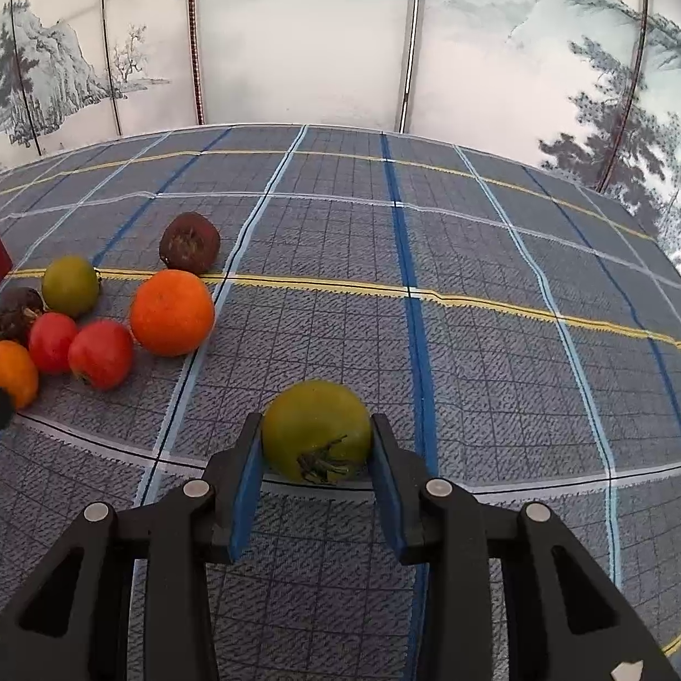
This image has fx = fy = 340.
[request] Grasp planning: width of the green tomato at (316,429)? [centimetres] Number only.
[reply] 3.5
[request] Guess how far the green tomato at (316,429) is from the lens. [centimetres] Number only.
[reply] 9.9
